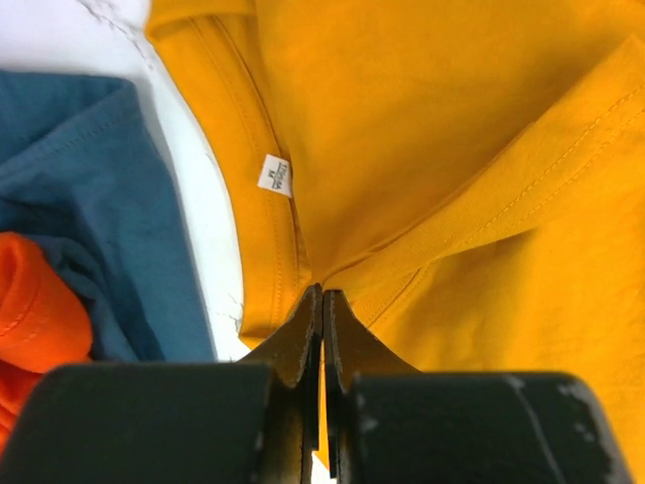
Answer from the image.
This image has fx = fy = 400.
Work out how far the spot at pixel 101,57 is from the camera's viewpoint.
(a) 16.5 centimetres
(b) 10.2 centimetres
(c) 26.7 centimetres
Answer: a
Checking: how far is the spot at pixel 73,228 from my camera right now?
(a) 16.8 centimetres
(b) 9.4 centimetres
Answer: a
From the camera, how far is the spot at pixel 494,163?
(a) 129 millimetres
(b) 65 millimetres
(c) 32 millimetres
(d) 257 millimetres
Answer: a
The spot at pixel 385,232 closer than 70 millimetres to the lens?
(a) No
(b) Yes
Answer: a
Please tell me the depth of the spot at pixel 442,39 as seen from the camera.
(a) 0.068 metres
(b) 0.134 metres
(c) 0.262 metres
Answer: b
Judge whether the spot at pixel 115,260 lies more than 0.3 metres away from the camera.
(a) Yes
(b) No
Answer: b
